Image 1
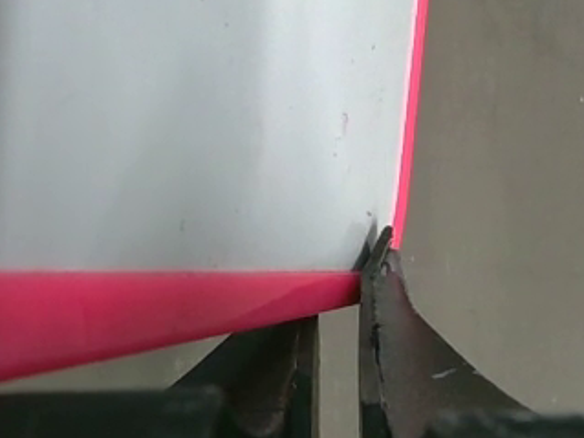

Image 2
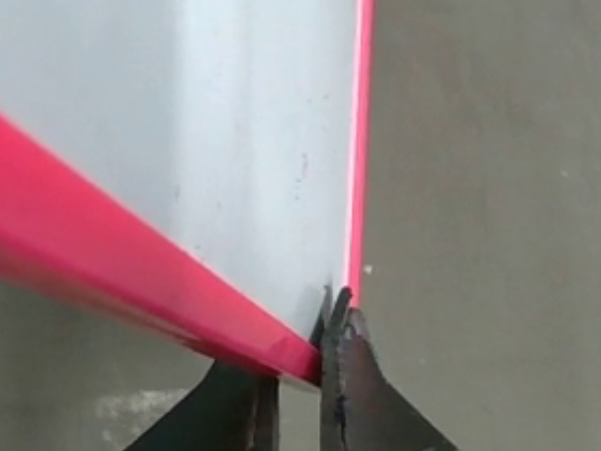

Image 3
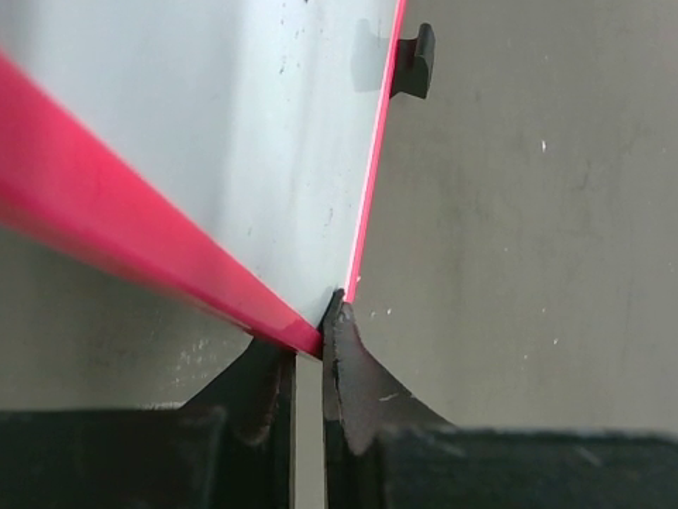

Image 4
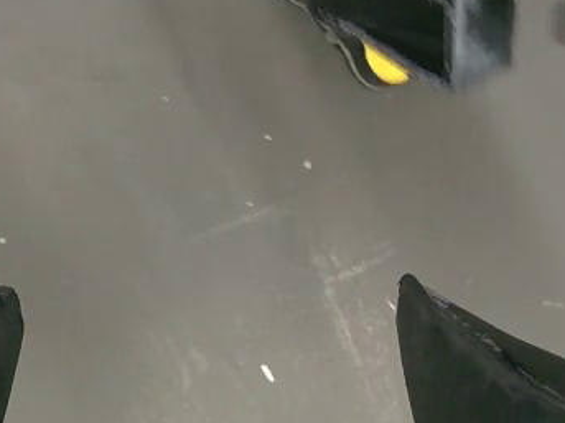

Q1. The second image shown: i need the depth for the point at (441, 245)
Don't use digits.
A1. twenty-four centimetres

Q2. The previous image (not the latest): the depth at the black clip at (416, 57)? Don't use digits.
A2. twenty-two centimetres

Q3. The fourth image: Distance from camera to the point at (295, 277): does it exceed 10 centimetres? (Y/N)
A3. Y

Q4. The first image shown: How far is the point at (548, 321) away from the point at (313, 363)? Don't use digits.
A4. sixteen centimetres

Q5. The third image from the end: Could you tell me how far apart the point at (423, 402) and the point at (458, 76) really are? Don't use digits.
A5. ten centimetres

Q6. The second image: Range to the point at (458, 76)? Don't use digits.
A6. twenty-five centimetres

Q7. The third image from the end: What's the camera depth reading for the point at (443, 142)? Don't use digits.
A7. twenty-four centimetres

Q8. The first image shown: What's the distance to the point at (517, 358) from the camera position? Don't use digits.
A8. twenty-two centimetres

